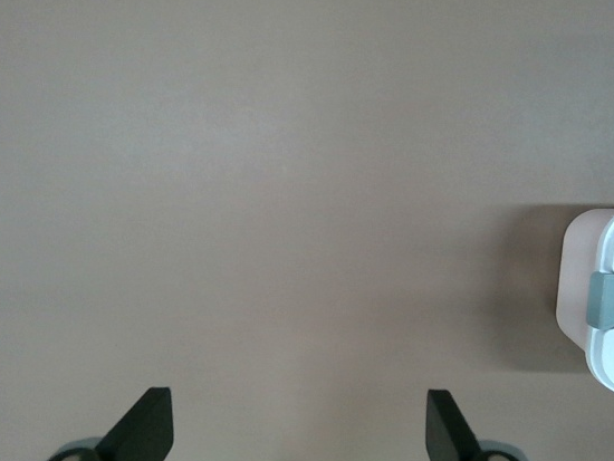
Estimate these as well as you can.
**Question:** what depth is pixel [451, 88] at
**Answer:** approximately 23.9 inches

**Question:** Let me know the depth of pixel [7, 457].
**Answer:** approximately 28.3 inches

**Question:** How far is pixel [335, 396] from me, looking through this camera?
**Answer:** approximately 26.3 inches

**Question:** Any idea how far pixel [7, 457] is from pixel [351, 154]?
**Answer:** approximately 29.4 inches

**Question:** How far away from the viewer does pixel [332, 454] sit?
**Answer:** approximately 26.8 inches

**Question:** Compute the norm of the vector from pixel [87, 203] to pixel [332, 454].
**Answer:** approximately 21.5 inches

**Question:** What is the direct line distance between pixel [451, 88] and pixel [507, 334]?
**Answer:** approximately 14.7 inches

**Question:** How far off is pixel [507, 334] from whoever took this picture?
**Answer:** approximately 25.1 inches

